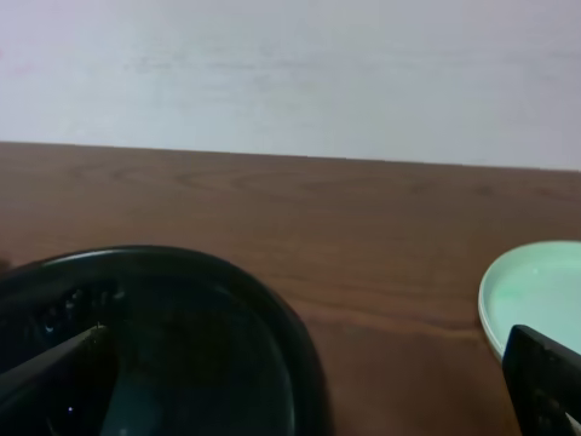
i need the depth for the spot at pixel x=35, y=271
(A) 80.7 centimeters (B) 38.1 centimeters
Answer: B
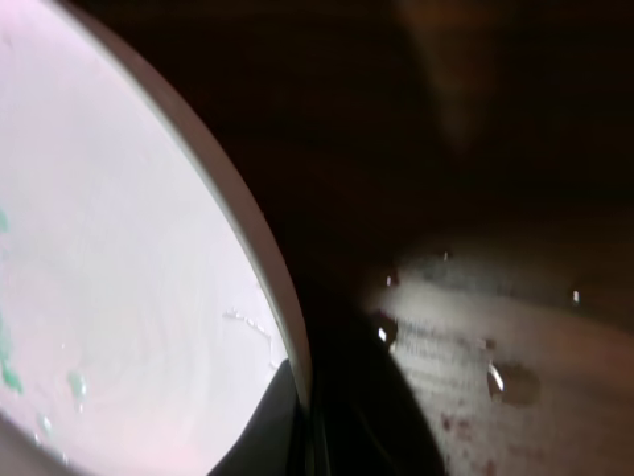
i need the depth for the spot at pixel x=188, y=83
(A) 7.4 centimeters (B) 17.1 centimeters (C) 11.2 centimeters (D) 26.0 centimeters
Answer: C
